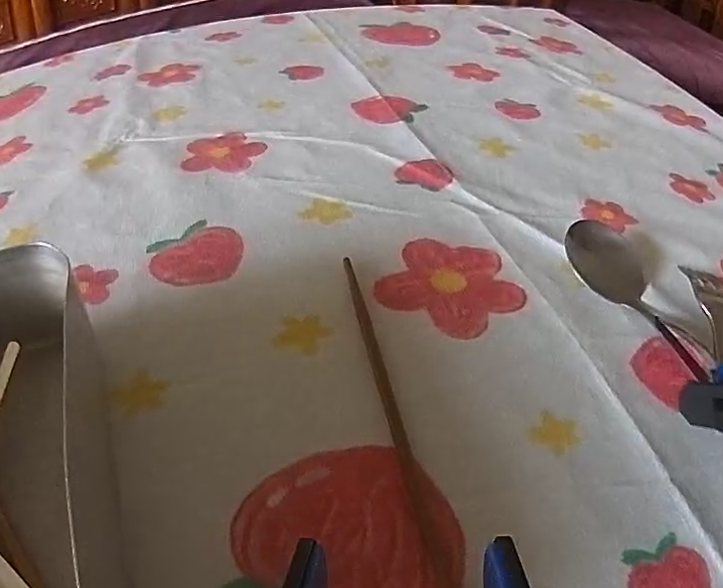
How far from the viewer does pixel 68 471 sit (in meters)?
0.145

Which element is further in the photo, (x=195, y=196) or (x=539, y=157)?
(x=539, y=157)

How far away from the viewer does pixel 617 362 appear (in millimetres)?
252

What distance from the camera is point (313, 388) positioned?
9.38 inches

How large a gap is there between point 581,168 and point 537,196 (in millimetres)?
57

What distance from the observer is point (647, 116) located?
464 mm

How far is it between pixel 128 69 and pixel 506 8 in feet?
1.465

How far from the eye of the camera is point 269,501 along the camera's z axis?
7.90 inches

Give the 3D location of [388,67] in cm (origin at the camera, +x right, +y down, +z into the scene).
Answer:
(2.0, -19.5, 49.7)

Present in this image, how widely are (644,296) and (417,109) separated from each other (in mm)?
222

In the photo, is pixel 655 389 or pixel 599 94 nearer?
pixel 655 389

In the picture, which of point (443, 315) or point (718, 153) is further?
point (718, 153)

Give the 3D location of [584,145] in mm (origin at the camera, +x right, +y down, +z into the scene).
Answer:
(155, -111, 408)

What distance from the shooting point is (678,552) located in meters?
0.184

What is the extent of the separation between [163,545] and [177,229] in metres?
0.180

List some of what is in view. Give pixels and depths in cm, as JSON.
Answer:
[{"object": "brown chopstick", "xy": [413, 474], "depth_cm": 21.0}, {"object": "tray", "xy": [72, 404], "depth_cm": 16.7}]

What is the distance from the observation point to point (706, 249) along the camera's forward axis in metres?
0.324

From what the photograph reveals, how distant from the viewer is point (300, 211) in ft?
1.083
